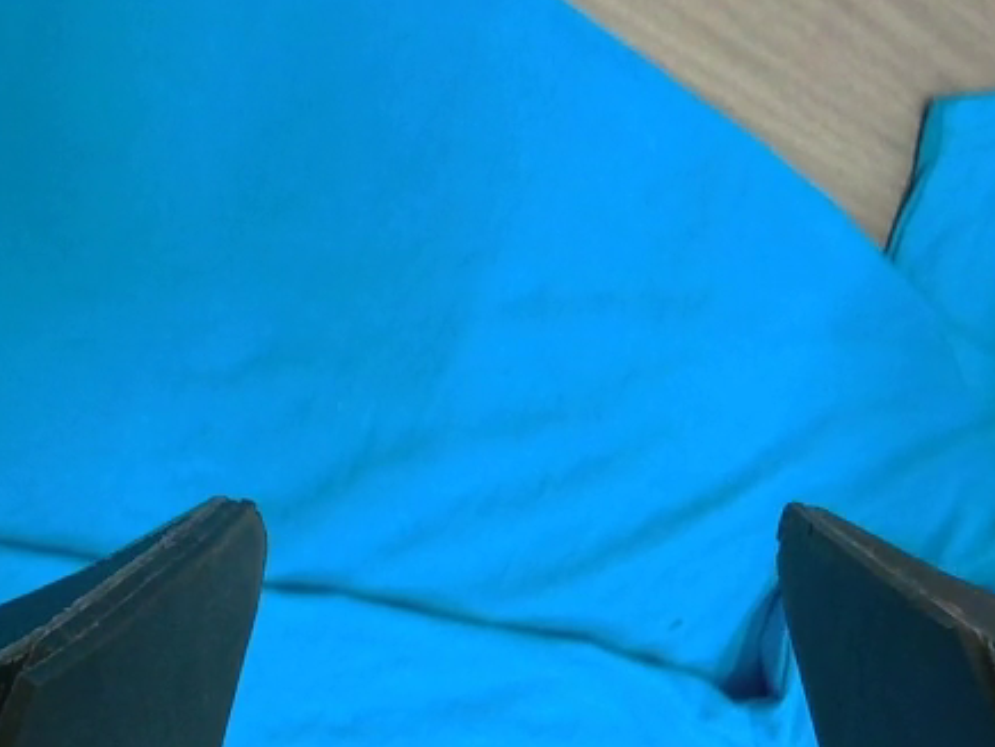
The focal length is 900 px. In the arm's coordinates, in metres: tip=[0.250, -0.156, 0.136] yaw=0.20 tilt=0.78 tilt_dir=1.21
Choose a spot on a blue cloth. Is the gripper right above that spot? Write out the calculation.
Blue cloth: pixel (220, 183)
Where the gripper would land: (320, 391)
Error right in the image: about -0.023 m
Error up in the image: about 0.057 m
Image right, in the arm's axes = (cos(yaw), sin(yaw)) = (cos(0.20), sin(0.20)) = (0.980, 0.199)
Image up, in the arm's axes = (-sin(yaw), cos(yaw)) = (-0.199, 0.980)
Move = error right * image right + error up * image up = -0.023 * (0.980, 0.199) + 0.057 * (-0.199, 0.980) = (-0.034, 0.051) m
New position = tip + move = (0.250, -0.156) + (-0.034, 0.051) = (0.216, -0.105) m
Length of the move = sqrt((-0.034)^2 + 0.051^2) = 0.061 m
Lined up (within 0.02 m)? 0.061 >= 0.02, so no
